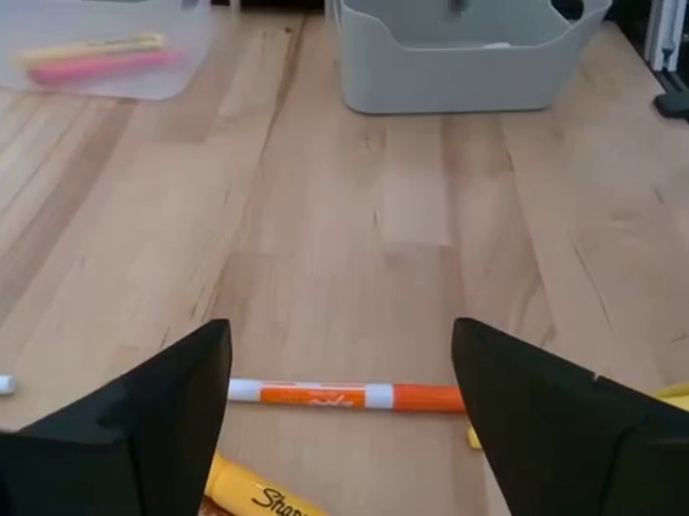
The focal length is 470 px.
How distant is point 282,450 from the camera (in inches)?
7.98

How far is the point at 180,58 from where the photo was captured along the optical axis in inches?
14.89

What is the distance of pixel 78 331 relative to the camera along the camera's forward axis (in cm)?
23.4

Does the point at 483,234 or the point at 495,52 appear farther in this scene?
the point at 495,52

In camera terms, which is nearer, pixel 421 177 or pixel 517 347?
pixel 517 347

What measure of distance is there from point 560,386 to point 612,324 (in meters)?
0.216

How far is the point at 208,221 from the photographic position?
0.294 m

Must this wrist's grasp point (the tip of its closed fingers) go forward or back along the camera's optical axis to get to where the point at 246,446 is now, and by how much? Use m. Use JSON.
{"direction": "forward", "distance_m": 0.093}

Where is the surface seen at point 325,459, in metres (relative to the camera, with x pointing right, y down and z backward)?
(-0.009, 0.088, -0.202)

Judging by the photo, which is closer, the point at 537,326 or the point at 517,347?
the point at 517,347

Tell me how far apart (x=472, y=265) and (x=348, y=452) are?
134mm

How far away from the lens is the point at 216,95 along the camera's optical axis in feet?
1.295

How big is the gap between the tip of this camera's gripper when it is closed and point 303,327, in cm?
13.9

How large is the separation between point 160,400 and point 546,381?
0.059 m

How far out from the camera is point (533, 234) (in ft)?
0.989

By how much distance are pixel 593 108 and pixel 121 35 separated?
389mm

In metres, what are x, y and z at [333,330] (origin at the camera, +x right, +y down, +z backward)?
(-0.006, 0.038, -0.246)

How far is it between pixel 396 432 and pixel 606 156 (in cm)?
27.2

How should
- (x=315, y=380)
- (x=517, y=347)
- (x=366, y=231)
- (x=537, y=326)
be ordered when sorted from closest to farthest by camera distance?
(x=517, y=347) → (x=315, y=380) → (x=537, y=326) → (x=366, y=231)

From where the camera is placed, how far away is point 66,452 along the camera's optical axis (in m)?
0.042

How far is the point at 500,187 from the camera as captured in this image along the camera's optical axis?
331 mm

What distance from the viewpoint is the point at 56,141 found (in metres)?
0.344

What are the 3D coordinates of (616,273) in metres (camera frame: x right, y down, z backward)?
(0.158, 0.009, -0.284)

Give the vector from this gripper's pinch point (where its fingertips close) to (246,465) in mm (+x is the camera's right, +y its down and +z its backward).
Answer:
(-43, 70, -88)

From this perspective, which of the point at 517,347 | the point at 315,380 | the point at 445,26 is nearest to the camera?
the point at 517,347

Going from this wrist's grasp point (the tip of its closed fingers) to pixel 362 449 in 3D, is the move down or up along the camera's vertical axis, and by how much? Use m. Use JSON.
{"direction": "down", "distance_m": 0.065}

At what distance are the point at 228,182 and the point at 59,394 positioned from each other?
6.72 inches
